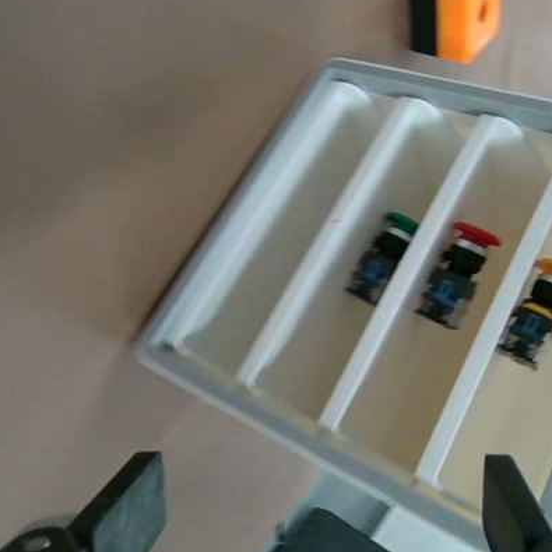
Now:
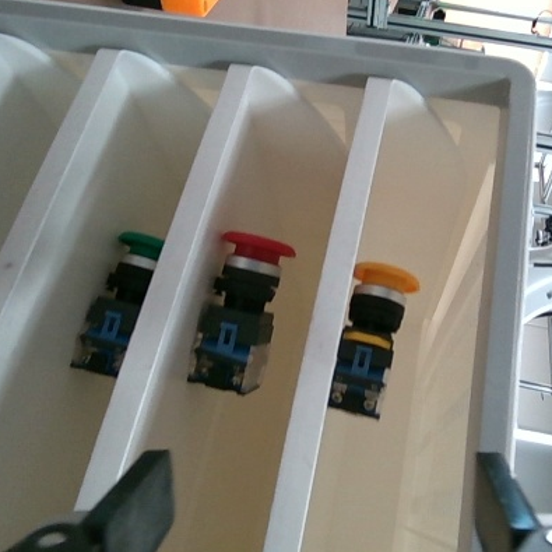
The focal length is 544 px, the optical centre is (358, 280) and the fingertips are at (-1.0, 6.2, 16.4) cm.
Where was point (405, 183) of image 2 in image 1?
out of view
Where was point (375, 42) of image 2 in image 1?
out of view
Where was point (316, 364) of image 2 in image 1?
[496, 318]
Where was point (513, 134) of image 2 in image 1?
out of view
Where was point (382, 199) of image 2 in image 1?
out of view
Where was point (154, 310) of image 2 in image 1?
[405, 267]
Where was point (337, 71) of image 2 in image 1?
out of view
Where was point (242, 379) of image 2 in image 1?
[449, 318]
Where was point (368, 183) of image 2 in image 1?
out of view
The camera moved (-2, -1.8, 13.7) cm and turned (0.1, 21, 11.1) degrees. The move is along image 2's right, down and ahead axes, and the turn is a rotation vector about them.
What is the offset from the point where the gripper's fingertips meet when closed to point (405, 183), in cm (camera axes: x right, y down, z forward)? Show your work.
Match in image 1: out of view, so can't triangulate
Depth by eye ≈ 31.3 cm
Right of the camera = (x − centre x) × depth ÷ focal length = (405 − 358) × 31.3 ÷ 544 = 2.7 cm
Down from the camera = (y − centre y) × depth ÷ focal length = (183 − 280) × 31.3 ÷ 544 = -5.6 cm
Offset = (right, down, depth) − fingertips = (2.7, -5.6, 31.3) − (-1.0, 6.2, 16.4) = (3.7, -11.8, 14.9) cm
If I closed now, would that point be between the fingertips? no
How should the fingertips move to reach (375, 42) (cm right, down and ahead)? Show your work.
Match in image 1: out of view, so can't triangulate
Depth by eye ≈ 25.2 cm
Right of the camera = (x − centre x) × depth ÷ focal length = (375 − 358) × 25.2 ÷ 544 = 0.8 cm
Down from the camera = (y − centre y) × depth ÷ focal length = (42 − 280) × 25.2 ÷ 544 = -11.0 cm
Offset = (right, down, depth) − fingertips = (0.8, -11.0, 25.2) − (-1.0, 6.2, 16.4) = (1.8, -17.2, 8.8) cm
If I closed now, would that point be between the fingertips? no
